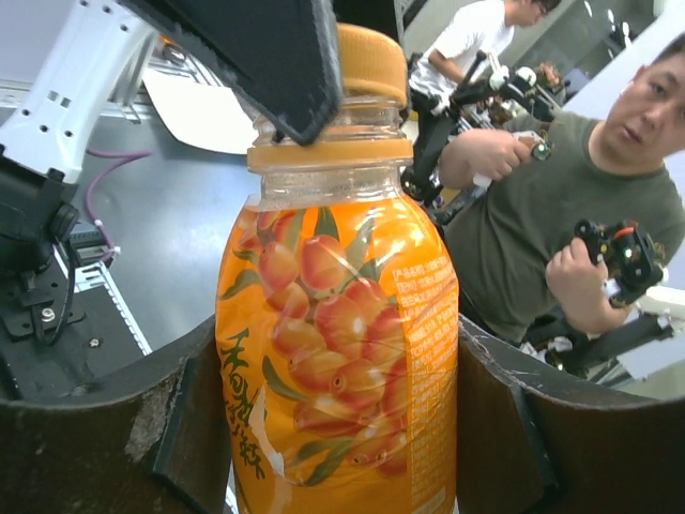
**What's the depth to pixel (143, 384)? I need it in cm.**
7.5

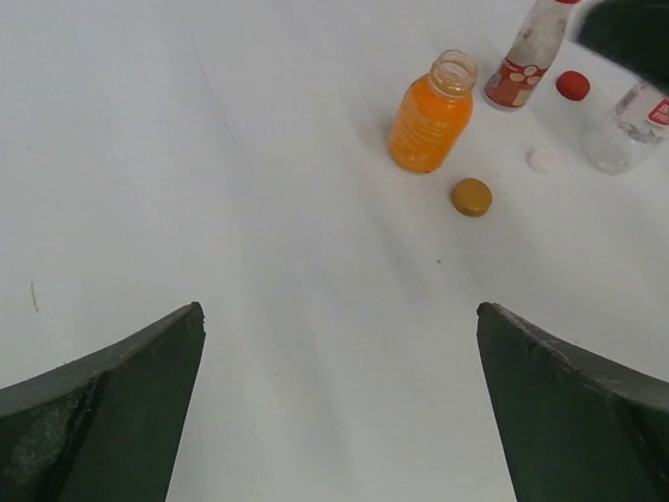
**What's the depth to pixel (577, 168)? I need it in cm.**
51.6

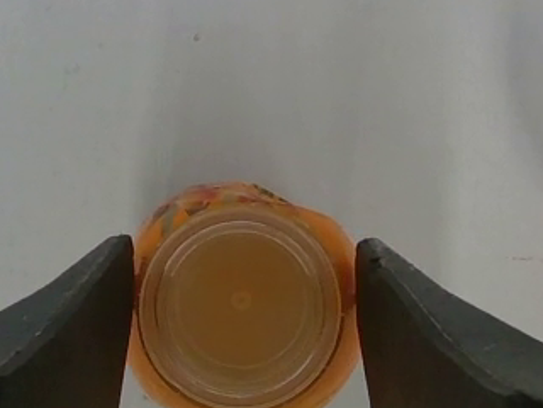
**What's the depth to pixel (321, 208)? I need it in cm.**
23.9

